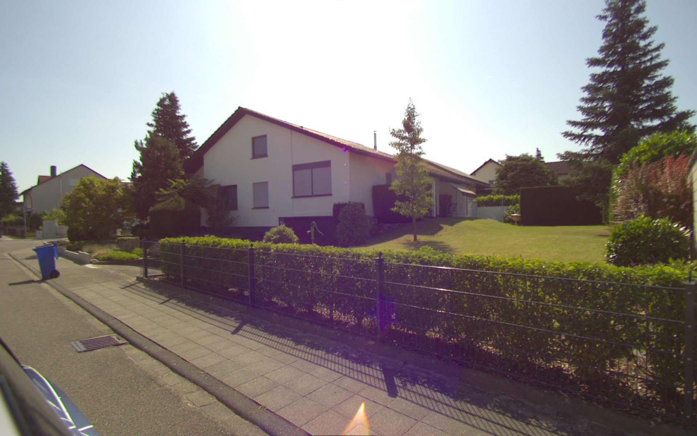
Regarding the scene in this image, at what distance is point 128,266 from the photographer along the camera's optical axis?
1340 centimetres

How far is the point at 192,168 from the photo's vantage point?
76.7 ft

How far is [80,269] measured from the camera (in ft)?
37.9

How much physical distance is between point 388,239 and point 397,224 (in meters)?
3.13

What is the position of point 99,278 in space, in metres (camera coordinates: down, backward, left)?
(1.57, -9.43, 6.34)

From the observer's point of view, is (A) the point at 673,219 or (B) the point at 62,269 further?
(B) the point at 62,269

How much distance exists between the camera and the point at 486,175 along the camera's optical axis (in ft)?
178

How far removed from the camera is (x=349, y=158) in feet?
55.4

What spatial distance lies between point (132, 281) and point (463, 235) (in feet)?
39.3

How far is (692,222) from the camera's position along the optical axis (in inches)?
189

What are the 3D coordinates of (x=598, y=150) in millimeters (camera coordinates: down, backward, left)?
(-2642, -14823, -10430)

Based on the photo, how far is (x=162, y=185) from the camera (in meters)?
20.4

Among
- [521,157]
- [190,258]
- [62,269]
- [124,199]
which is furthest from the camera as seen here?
[521,157]

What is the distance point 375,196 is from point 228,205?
8.01 metres

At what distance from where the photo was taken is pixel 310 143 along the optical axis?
715 inches

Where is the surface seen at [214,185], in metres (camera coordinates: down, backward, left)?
(-1.84, -22.22, 7.93)

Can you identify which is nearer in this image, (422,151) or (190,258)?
(190,258)

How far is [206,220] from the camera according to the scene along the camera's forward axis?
22.6 meters

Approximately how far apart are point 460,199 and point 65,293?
23.7 m

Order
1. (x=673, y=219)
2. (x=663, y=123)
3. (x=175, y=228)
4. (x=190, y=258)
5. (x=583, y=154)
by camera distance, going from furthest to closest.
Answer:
(x=175, y=228) → (x=583, y=154) → (x=663, y=123) → (x=190, y=258) → (x=673, y=219)

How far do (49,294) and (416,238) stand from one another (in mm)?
11516

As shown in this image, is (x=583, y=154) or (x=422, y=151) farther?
(x=583, y=154)

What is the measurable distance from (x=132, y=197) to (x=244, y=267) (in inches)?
685
